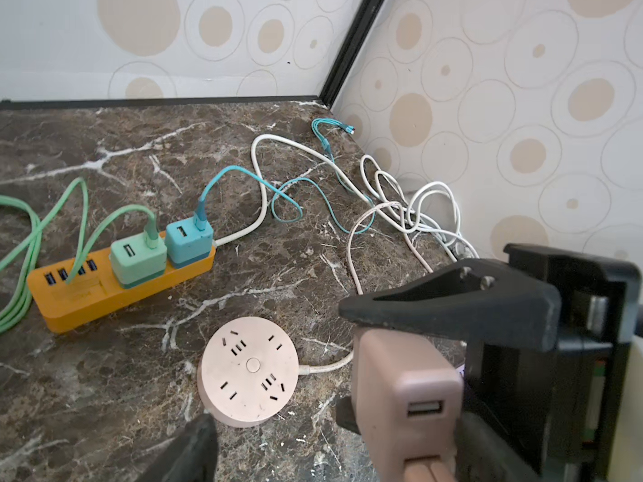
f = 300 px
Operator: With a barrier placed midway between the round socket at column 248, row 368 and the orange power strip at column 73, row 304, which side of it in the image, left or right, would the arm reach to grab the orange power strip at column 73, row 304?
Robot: Left
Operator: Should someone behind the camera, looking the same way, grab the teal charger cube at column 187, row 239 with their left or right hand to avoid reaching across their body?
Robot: Left
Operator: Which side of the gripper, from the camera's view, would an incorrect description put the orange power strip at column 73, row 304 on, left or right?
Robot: Right
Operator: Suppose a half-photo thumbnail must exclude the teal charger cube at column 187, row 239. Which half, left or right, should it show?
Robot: Right
